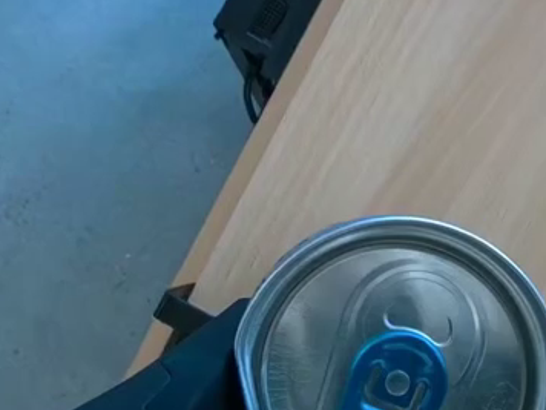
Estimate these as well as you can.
- Find the distance between the spot at <436, 48> and the camera.
[1] 8.0 in
[2] 13.4 in
- 1
- How far apart are the spot at <476, 375> and the spot at <407, 235> in real space, point to point?
[1] 0.4 in
[2] 0.9 in
- 2
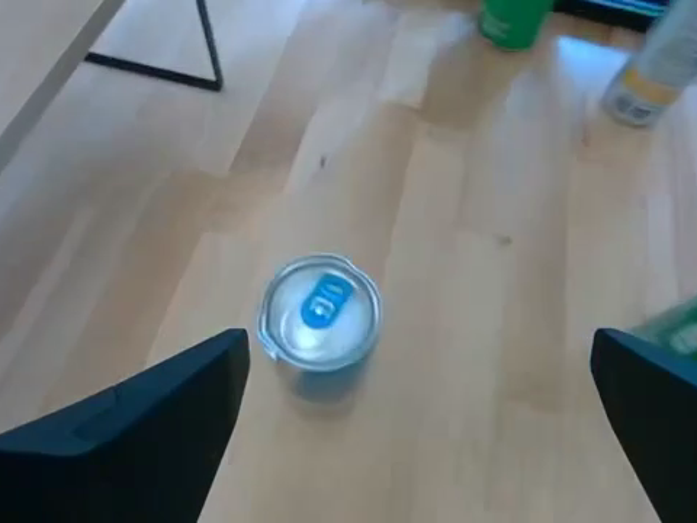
- Find the distance between the spot at <119, 480> and the camera.
[1] 1.4 in
[2] 2.5 in
[3] 0.8 in
- 2
- How far apart are the spot at <119, 480> and the spot at <456, 54> in real space, point to point?
[1] 9.9 in
[2] 19.2 in
[3] 5.1 in
- 2
